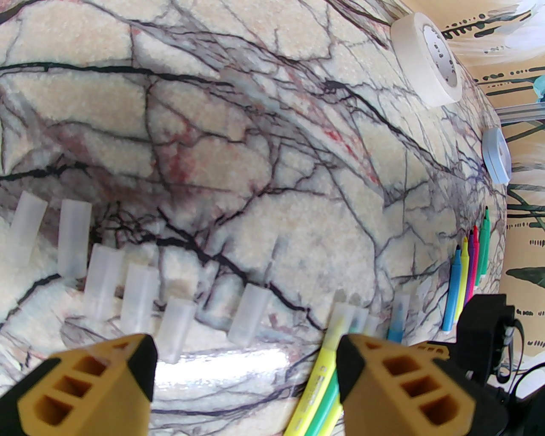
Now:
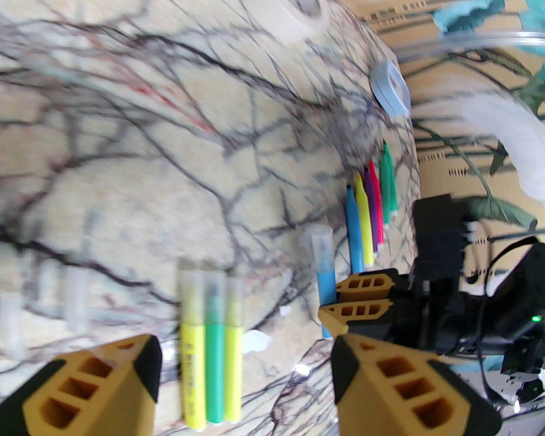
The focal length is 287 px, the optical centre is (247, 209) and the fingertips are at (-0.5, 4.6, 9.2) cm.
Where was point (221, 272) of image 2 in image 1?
[364, 308]
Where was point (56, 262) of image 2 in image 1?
[237, 278]
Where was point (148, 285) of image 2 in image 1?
[308, 310]
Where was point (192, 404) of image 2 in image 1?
[300, 420]
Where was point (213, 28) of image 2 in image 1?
[380, 84]
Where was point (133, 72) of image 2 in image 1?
[325, 116]
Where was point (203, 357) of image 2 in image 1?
[329, 379]
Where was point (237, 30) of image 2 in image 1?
[396, 89]
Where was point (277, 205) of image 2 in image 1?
[409, 257]
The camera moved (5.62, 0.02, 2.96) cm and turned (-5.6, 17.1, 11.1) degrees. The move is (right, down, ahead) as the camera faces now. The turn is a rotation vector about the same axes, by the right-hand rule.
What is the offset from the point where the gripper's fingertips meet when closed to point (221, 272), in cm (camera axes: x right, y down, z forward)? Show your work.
Match in image 1: (364, 308)
Lens distortion: too large to triangulate
Depth ≈ 18.2 cm
Right of the camera = (x − centre x) × depth ÷ focal length = (221 − 247) × 18.2 ÷ 287 = -1.6 cm
Down from the camera = (y − centre y) × depth ÷ focal length = (272 − 209) × 18.2 ÷ 287 = 4.0 cm
Offset = (right, down, depth) − fingertips = (-1.6, 4.0, 18.2) − (-0.5, 4.6, 9.2) = (-1.1, -0.6, 9.0) cm
Between the fingers? no
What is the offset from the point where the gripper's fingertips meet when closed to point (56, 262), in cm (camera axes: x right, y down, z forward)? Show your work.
Match in image 1: (237, 278)
Lens distortion: too large to triangulate
Depth ≈ 12.3 cm
Right of the camera ≈ -10.2 cm
Down from the camera ≈ 2.8 cm
Offset = (right, down, depth) − fingertips = (-10.2, 2.8, 12.3) − (-0.5, 4.6, 9.2) = (-9.7, -1.8, 3.1) cm
Between the fingers? no
